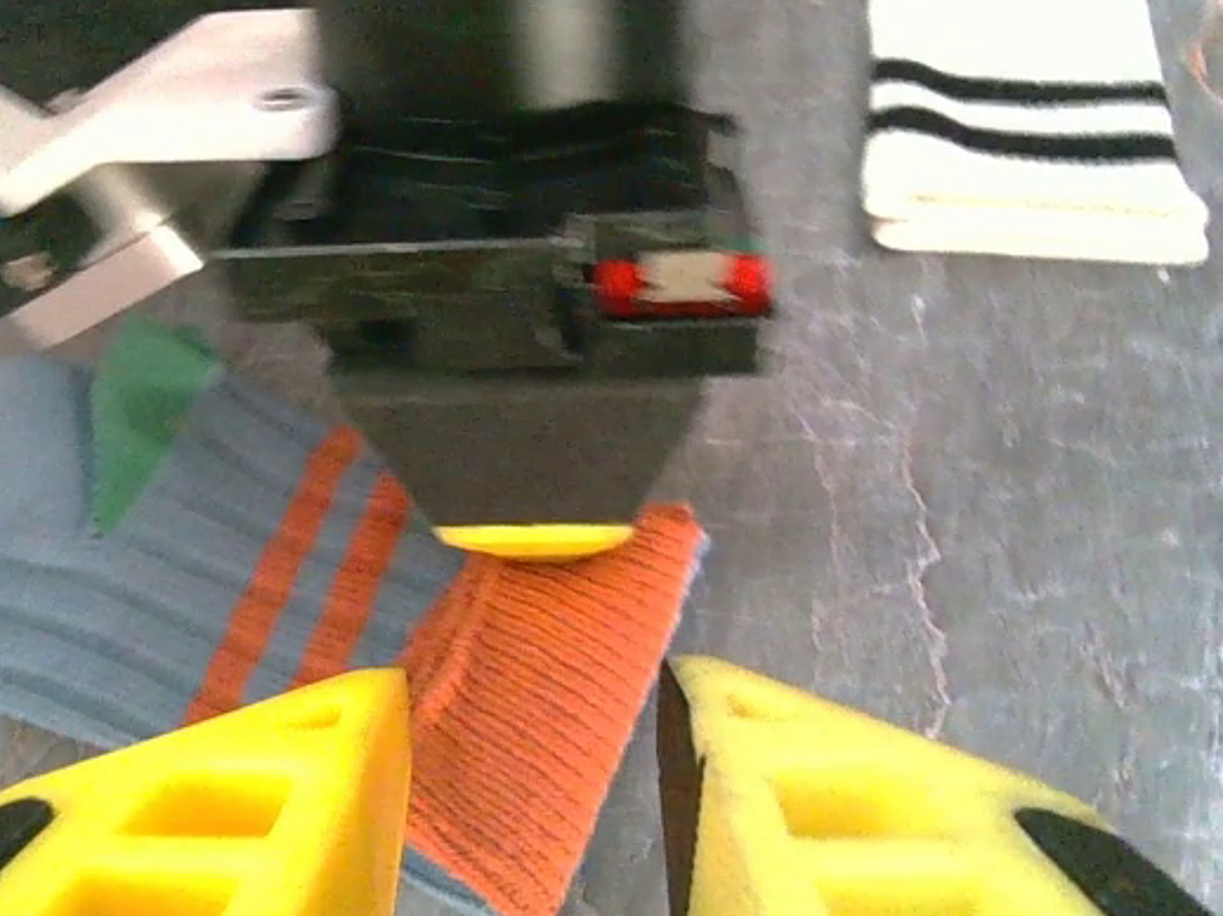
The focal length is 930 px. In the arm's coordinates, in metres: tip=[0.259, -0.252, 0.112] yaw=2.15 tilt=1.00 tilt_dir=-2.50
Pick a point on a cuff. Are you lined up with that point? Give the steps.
Cuff: pixel (530, 695)
Spot straight below the gripper: (582, 798)
Gap right in the picture ≈ -0.008 m
Gap up in the picture ≈ 0.017 m
Picture right, in the arm's axes = (cos(yaw), sin(yaw)) = (cos(2.15), sin(2.15)) = (-0.547, 0.837)
Picture up, in the arm's axes = (-sin(yaw), cos(yaw)) = (-0.837, -0.547)
Move = gap right × picture right + gap up × picture up = -0.008 × (-0.547, 0.837) + 0.017 × (-0.837, -0.547) = (-0.010, -0.016) m
Goal = tip + move = (0.259, -0.252) + (-0.010, -0.016) = (0.249, -0.268) m
Length of the move = √((-0.010)² + (-0.016)²) = 0.019 m
Lined up (within 0.02 m)? 0.019 < 0.02, so yes
